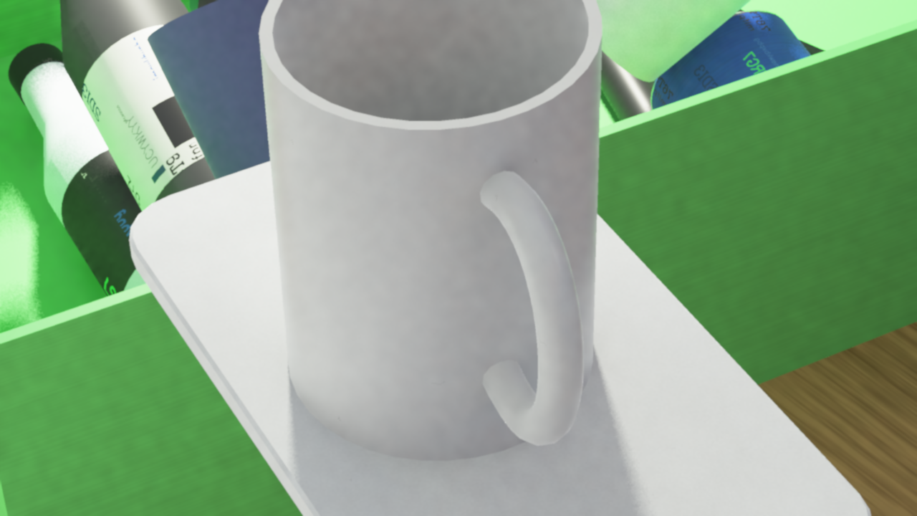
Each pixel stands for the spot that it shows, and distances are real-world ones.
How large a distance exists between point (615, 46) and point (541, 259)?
0.524 metres

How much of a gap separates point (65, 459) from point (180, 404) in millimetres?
47

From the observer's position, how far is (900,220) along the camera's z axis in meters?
1.009

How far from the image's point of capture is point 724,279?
38.40 inches

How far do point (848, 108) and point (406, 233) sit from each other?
46.7 cm

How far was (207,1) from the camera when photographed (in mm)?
1065

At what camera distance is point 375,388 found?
55.3 cm

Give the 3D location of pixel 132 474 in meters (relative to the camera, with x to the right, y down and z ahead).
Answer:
(-0.122, 0.081, 0.875)

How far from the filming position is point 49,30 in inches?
48.25

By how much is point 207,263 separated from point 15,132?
22.69 inches

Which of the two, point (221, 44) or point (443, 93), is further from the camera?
point (221, 44)

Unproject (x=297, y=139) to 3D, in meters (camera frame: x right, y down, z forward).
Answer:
(-0.036, -0.026, 0.518)

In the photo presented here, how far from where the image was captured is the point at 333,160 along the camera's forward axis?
0.512 m

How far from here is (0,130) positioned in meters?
1.174

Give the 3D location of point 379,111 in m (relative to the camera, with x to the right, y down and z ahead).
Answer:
(-0.020, -0.037, 0.585)

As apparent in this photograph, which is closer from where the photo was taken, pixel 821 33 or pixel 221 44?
pixel 221 44

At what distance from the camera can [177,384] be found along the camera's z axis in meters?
0.859

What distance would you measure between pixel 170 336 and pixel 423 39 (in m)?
0.297

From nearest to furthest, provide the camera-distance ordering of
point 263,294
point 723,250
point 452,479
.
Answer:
point 452,479 → point 263,294 → point 723,250

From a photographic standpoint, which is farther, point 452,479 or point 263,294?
point 263,294

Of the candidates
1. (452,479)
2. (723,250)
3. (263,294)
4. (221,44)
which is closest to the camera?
(452,479)

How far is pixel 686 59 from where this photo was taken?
1.050 meters

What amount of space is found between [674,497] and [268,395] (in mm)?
105
